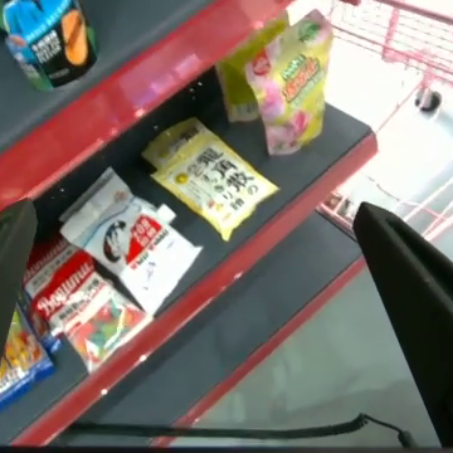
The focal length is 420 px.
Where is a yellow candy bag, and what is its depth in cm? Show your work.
Location: (286, 71)
Endpoints: (277, 153), (291, 27)
Size in the image = √((291 − 277)² + (153 − 27)²) = 127 px
Real size ≈ 20.6 cm
Distance = focal length × real size ÷ size in the image = 420 × 20.6 ÷ 127 = 68.1 cm
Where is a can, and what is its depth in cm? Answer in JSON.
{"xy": [50, 44], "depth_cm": 29.5}
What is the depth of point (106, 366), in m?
0.65
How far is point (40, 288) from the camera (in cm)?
71.3
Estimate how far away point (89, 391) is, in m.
0.65
